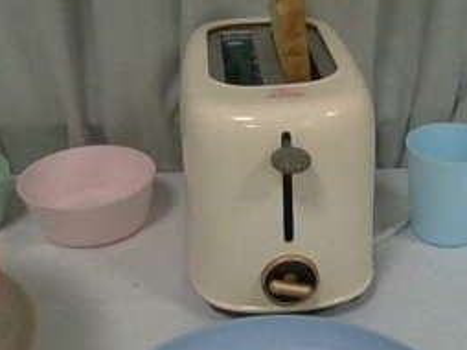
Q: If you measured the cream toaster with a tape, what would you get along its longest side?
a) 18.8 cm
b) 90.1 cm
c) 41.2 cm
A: a
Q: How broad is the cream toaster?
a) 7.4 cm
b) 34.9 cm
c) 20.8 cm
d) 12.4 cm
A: d
